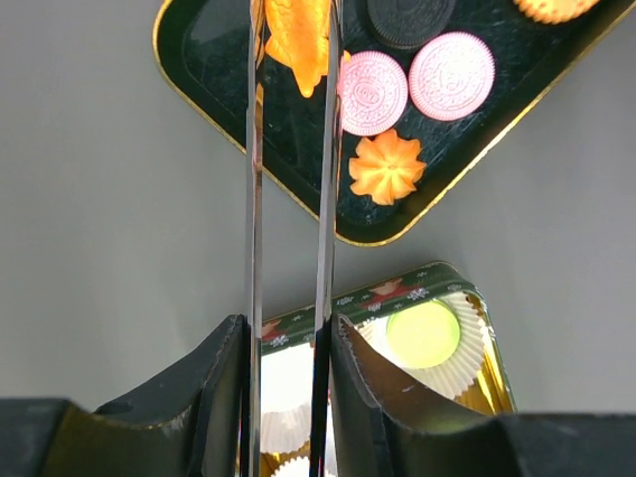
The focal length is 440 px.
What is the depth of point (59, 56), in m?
0.27
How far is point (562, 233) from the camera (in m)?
0.26
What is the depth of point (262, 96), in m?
0.25
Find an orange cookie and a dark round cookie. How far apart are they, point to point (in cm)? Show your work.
Orange cookie: at (385, 168), depth ≈ 24.9 cm
Dark round cookie: at (401, 22), depth ≈ 22.8 cm
Difference across the image ≈ 7.2 cm
Depth difference = 24.9 - 22.8 = 2.1 cm
Total distance = √(difference across the image² + depth difference²) = √(7.2² + 2.1²) = 7.5 cm
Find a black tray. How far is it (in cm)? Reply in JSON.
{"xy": [199, 34], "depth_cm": 25.1}
